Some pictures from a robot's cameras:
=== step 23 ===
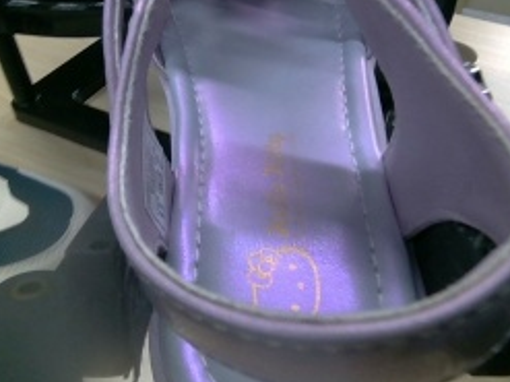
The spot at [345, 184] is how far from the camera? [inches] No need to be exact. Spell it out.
Four inches.

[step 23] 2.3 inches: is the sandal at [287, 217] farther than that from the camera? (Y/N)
Y.

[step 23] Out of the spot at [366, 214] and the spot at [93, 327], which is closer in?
The spot at [93, 327].

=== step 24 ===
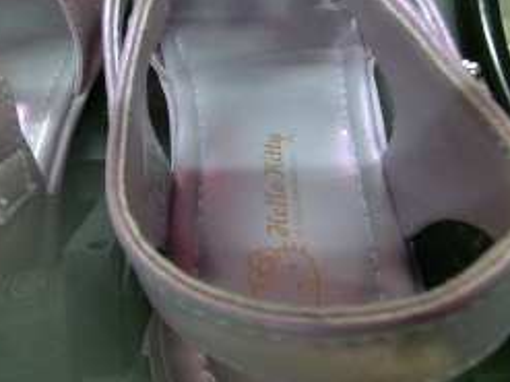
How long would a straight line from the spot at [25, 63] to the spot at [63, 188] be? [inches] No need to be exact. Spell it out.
Two inches.

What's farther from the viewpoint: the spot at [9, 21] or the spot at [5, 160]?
The spot at [9, 21].

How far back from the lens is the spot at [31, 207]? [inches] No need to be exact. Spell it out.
Four inches.

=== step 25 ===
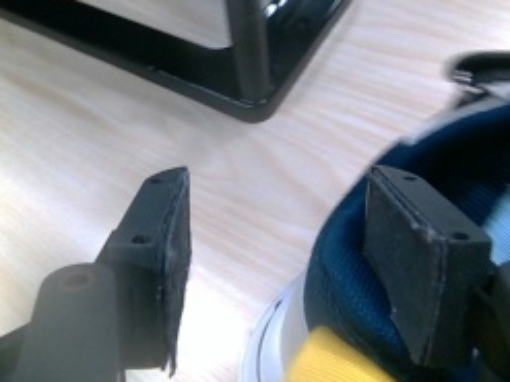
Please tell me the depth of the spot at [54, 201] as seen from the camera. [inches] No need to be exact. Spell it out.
Nine inches.

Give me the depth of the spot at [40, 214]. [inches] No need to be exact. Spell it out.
Nine inches.

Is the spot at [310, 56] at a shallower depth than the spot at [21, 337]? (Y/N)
N.

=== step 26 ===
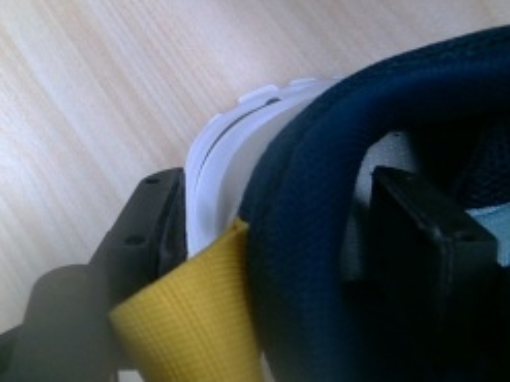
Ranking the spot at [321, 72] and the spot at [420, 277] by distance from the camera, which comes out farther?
The spot at [321, 72].

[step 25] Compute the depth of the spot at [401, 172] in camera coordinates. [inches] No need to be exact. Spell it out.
Four inches.

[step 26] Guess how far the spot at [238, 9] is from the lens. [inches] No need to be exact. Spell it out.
Six inches.

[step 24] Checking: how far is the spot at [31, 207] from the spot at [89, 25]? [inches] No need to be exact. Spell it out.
Three inches.

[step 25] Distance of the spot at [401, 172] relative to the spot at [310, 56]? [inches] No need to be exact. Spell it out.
Seven inches.

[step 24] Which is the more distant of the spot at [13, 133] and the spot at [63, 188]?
The spot at [63, 188].

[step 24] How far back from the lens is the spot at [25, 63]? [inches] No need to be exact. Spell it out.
Five inches.

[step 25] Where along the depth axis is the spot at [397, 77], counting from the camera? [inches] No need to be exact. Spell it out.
Ten inches.

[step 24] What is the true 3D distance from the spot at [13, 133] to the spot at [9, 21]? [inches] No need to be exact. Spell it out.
Three inches.

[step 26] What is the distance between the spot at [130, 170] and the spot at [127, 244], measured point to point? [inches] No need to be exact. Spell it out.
Four inches.

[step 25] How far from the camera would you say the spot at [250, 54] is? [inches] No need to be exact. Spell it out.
Eight inches.

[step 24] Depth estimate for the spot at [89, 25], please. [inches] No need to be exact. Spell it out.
Five inches.

